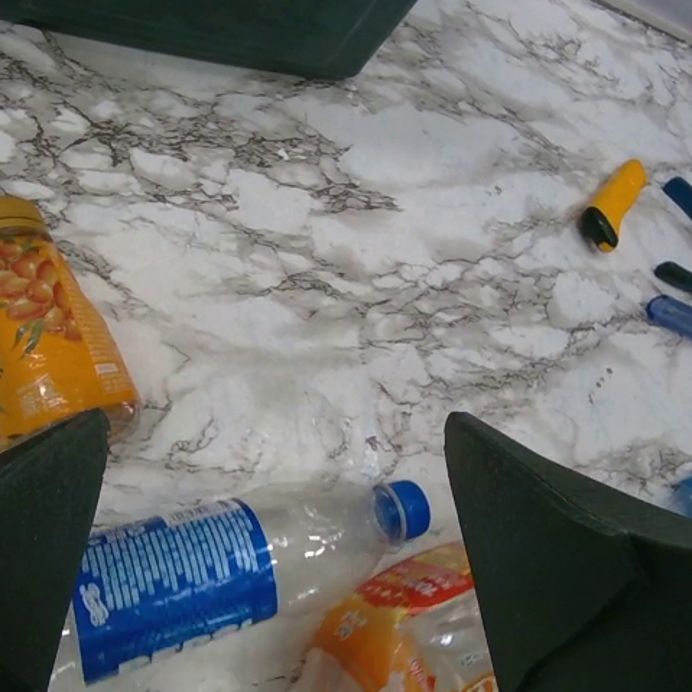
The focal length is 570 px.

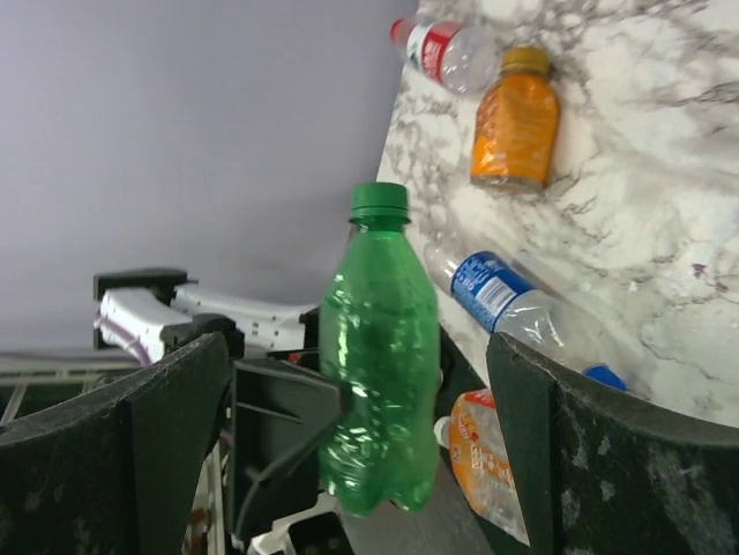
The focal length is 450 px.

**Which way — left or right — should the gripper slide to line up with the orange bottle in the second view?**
right

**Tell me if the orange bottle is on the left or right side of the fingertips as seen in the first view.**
left

